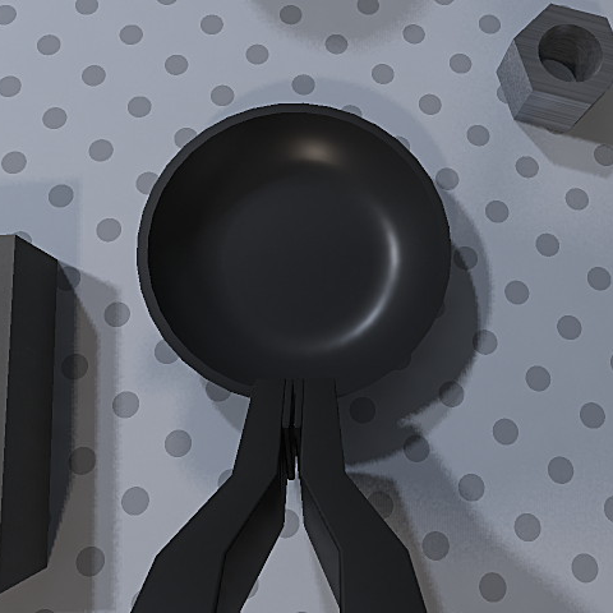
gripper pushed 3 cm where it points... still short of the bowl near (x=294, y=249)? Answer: Yes
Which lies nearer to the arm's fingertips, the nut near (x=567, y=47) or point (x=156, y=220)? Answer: Point (x=156, y=220)
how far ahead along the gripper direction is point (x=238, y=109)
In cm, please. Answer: Approximately 8.5 cm
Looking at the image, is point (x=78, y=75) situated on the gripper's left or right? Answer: Left
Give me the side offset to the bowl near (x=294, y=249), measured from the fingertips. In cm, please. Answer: Left: 0.2 cm
